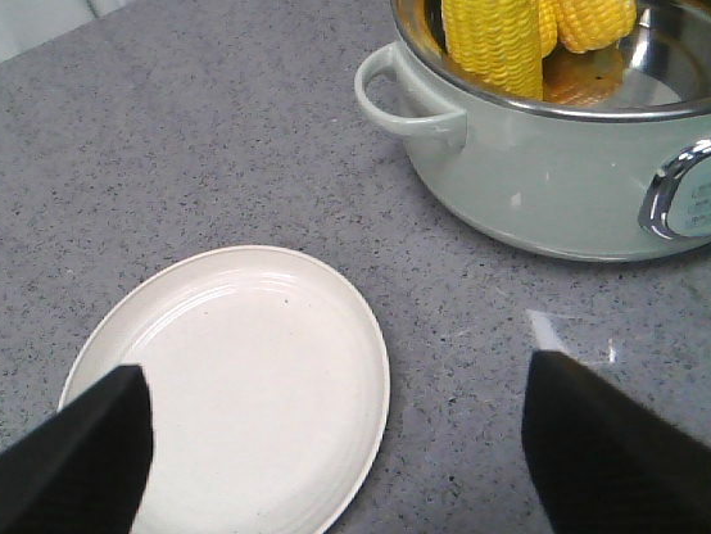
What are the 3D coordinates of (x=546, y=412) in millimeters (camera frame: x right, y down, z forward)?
(31, 23, 105)

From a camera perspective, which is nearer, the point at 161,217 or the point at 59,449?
the point at 59,449

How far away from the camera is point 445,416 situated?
1.191 ft

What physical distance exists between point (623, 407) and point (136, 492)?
7.6 cm

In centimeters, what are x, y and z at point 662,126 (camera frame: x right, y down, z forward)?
(13.4, -6.2, 28.3)

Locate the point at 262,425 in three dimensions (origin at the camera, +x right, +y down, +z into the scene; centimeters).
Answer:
(-5.3, 9.1, 36.9)

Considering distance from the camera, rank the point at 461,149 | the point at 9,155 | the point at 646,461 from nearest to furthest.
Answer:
the point at 646,461, the point at 461,149, the point at 9,155

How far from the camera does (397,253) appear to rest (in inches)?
16.82

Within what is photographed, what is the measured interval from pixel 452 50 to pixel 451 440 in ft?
0.687

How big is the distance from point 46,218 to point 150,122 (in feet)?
0.388

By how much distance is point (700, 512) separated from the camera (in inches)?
2.79

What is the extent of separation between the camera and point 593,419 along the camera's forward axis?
0.094m

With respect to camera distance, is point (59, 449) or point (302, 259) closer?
point (59, 449)

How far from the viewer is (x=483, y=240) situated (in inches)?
16.57

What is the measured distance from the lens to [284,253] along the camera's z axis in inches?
16.09

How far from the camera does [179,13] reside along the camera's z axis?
63.1cm

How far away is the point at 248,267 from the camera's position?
1.367 ft

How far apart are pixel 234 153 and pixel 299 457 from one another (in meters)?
0.256

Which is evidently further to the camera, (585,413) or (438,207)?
(438,207)

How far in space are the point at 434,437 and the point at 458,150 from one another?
15.8 cm

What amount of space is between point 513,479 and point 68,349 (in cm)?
29.5

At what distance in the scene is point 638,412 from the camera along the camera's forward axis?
95 millimetres

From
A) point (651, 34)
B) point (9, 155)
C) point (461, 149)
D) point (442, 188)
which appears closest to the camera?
point (461, 149)
